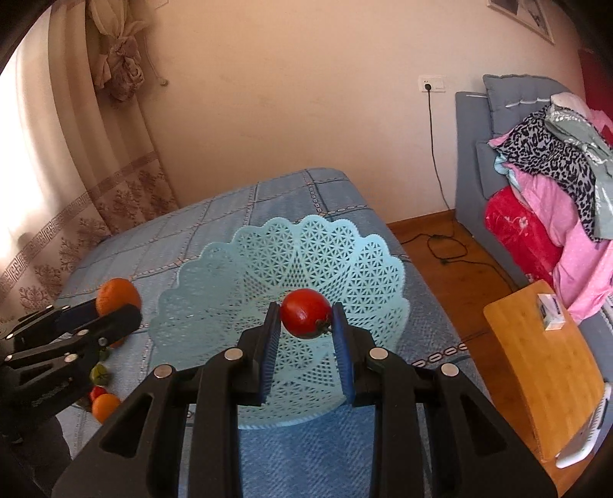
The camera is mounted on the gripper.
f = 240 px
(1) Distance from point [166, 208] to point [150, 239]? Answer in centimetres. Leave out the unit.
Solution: 82.9
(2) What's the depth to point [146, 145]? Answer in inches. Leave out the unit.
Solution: 37.1
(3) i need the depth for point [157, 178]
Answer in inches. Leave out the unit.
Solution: 41.5
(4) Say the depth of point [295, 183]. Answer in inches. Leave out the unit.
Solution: 19.2
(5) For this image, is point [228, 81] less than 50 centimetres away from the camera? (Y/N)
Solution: N.
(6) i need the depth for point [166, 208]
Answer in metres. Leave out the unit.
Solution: 1.156
